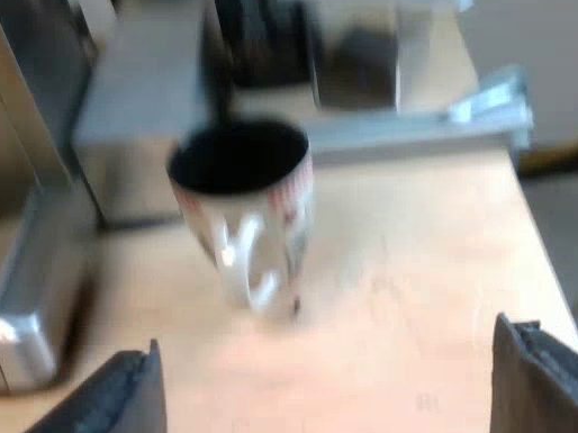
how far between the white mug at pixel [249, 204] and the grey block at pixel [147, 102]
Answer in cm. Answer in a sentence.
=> A straight line from the white mug at pixel [249, 204] to the grey block at pixel [147, 102] would be 16.9 centimeters long.
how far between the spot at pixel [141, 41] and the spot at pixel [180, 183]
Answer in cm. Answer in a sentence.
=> A straight line from the spot at pixel [141, 41] to the spot at pixel [180, 183] would be 22.1 centimeters long.
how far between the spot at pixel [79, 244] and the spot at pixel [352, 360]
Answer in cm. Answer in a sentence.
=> A straight line from the spot at pixel [79, 244] to the spot at pixel [352, 360] would be 19.5 centimeters long.
